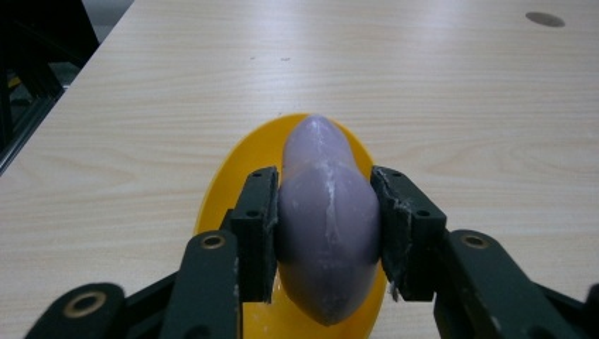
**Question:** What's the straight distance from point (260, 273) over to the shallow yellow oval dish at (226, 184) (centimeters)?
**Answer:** 7.1

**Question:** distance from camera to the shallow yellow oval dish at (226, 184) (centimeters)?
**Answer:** 14.0

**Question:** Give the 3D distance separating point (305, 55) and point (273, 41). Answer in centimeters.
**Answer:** 4.5

